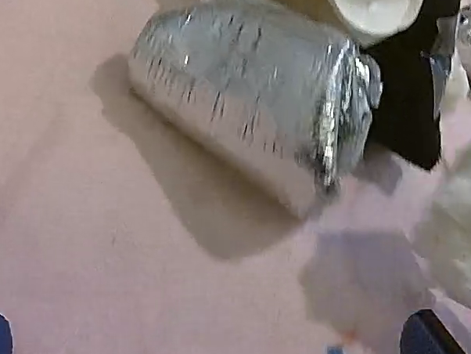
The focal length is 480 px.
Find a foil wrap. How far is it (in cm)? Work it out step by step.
Pixel: (245, 94)
Edge pixels: (167, 11), (362, 155)
Span in the image = sqrt((362 - 167)**2 + (155 - 11)**2) = 242 px
Real span ~ 8.2 cm
Depth = focal length * real span / span in the image = 480 * 8.2 / 242 = 16.3 cm
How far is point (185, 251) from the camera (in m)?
0.156
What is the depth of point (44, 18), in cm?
17.4
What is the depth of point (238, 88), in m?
0.150
